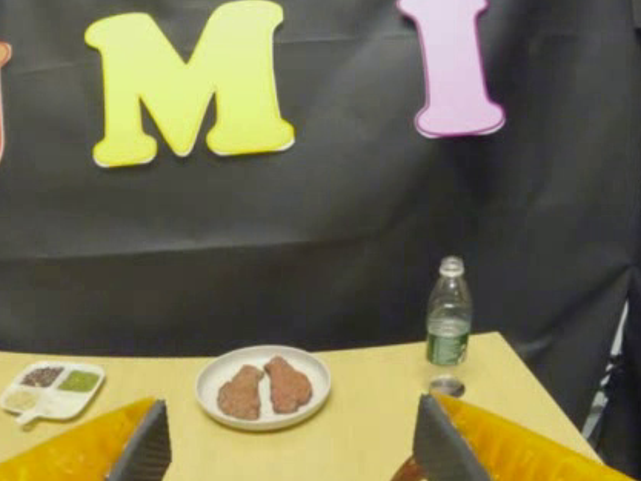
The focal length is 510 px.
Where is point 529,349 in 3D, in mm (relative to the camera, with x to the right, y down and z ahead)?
(458, 273, 987)

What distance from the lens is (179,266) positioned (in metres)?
0.850

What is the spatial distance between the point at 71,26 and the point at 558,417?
3.434 ft

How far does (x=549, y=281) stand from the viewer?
3.093 ft

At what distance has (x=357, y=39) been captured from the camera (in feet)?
2.595

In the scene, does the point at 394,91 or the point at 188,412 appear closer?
the point at 188,412

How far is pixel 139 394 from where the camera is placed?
2.298 feet

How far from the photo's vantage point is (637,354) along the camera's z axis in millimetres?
938

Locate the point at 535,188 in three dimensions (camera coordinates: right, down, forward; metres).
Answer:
(0.416, -0.108, 0.884)

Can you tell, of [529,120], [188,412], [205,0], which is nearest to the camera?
[188,412]

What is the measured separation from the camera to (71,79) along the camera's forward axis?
74.3 centimetres

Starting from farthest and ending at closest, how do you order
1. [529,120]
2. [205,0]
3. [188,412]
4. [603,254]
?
[603,254]
[529,120]
[205,0]
[188,412]

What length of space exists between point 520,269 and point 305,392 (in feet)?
1.696

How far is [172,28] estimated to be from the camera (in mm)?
752

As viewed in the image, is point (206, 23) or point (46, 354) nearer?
point (206, 23)

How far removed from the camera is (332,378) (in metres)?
0.734

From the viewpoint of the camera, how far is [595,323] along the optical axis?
0.992 meters

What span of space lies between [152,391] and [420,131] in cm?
66.2

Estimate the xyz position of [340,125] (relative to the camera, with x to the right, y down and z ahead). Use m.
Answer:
(0.036, -0.222, 0.822)

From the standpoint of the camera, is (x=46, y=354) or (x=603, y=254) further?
(x=603, y=254)

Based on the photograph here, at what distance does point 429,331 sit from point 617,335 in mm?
686

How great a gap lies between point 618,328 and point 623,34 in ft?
2.462

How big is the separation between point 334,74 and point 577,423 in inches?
44.39
